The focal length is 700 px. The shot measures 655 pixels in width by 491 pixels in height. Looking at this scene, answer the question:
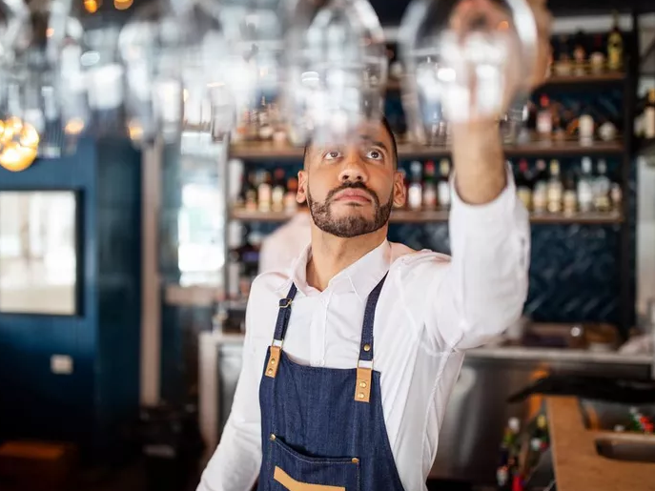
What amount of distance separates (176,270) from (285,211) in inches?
49.1

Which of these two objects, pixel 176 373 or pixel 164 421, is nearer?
pixel 164 421

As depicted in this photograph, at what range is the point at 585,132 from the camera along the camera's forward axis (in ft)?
15.0

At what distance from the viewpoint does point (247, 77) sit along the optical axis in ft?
3.79

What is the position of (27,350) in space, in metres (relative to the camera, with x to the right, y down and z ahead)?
(-2.13, 0.74, 4.97)

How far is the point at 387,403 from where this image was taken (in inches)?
58.9

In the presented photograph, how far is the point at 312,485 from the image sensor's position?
149 centimetres

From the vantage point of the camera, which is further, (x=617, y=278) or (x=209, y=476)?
(x=617, y=278)

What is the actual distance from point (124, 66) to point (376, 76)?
16.9 inches

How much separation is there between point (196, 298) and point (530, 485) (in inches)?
144

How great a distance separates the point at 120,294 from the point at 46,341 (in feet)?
2.01

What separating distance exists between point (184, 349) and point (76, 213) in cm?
149

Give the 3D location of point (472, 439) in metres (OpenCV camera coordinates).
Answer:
(0.85, 1.14, 4.15)

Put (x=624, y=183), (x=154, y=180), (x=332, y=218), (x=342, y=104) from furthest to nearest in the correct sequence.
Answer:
(x=154, y=180) → (x=624, y=183) → (x=332, y=218) → (x=342, y=104)

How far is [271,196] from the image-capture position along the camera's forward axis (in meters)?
5.08

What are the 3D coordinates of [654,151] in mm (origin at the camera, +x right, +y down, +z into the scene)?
(1855, -536, 3980)

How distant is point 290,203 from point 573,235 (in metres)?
2.00

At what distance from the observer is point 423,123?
959mm

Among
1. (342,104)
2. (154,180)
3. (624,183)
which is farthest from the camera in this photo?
(154,180)

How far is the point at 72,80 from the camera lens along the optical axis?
1197mm

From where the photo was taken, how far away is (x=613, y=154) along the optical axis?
15.6ft

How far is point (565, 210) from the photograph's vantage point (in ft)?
15.0

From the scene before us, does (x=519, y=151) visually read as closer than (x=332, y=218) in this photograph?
No
